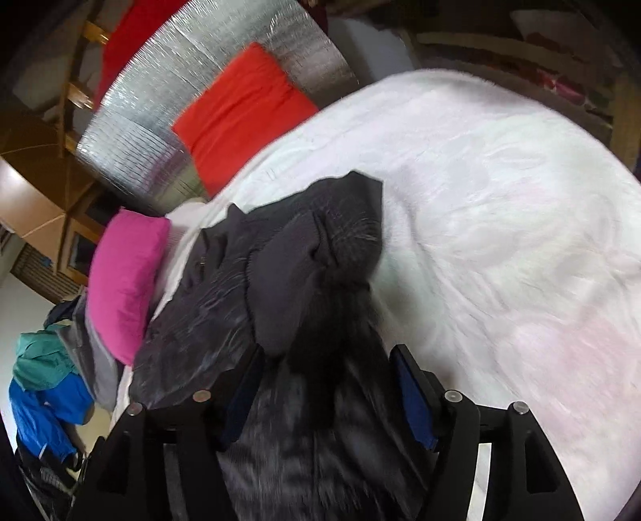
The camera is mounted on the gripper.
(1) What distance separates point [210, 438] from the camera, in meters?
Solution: 0.056 m or so.
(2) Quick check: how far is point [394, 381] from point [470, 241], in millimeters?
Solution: The distance is about 122 mm.
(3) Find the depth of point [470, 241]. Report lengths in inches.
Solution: Roughly 6.3 in.
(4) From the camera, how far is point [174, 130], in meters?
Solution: The depth is 0.611 m.
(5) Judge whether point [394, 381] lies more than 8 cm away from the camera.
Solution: Yes.
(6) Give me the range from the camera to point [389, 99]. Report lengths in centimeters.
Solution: I'd estimate 33.4 cm.
